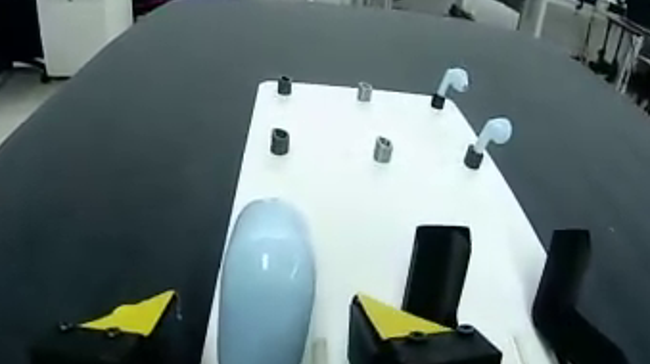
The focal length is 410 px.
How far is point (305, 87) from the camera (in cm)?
31.4
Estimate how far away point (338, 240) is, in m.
0.175
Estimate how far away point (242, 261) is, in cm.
8.9
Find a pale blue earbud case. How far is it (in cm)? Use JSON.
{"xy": [263, 276], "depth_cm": 8.6}
